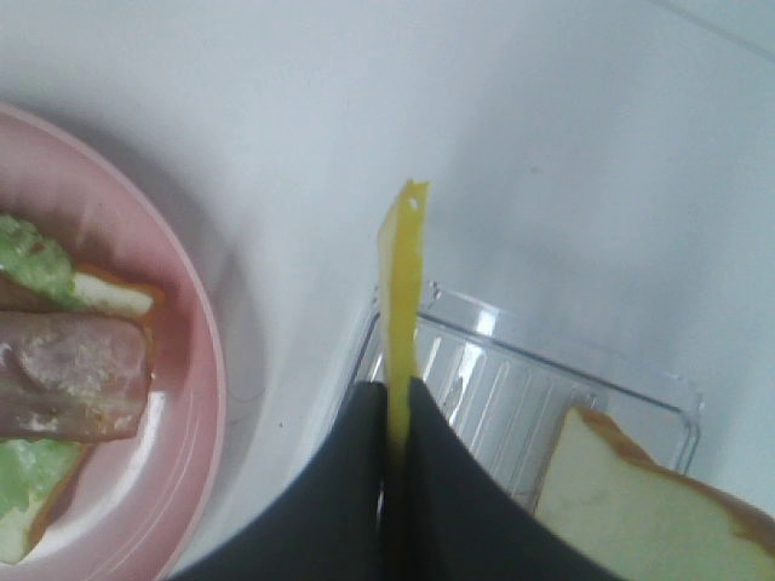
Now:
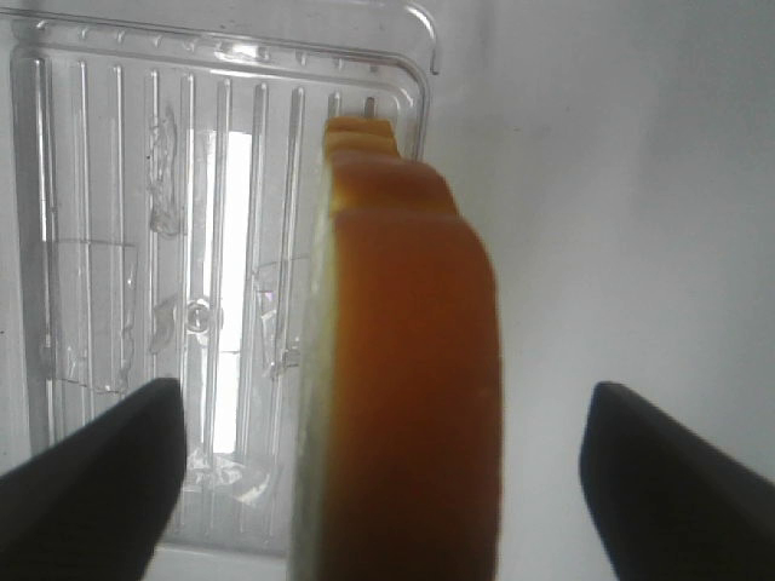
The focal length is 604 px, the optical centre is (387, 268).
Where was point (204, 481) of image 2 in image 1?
out of view
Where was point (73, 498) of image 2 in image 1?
on the gripper
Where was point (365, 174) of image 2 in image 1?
[753, 517]
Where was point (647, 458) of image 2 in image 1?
on the gripper
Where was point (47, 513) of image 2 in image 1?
on the gripper
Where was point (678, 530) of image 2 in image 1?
on the gripper
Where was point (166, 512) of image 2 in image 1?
on the gripper
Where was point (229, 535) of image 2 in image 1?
out of view
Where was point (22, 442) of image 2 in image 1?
out of view
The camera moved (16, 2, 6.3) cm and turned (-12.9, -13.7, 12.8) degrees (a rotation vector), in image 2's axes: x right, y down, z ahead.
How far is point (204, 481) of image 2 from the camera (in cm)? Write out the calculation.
Match in image 1: out of view, so can't triangulate
Estimated depth ≈ 22.0 cm
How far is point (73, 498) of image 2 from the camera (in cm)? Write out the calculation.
Match in image 1: it moves with the camera, so can't triangulate
Estimated depth ≈ 7.8 cm
